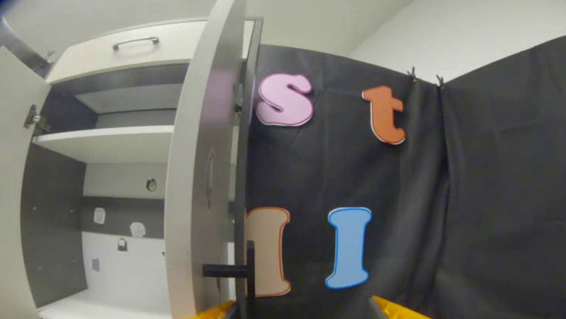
Input: How far does the black cloth wall at x=498, y=225 sit from pixel x=263, y=154 (centimetres)? Roughly is fine. Digits only.
Output: 83
Input: please estimate depth for pixel x=322, y=29
(in centimetres) Roughly is fine. Digits only.
Output: 198
Input: Please identify which of the black cloth wall at x=498, y=225 and pixel x=389, y=101 is nearest the camera.
Output: black cloth wall at x=498, y=225
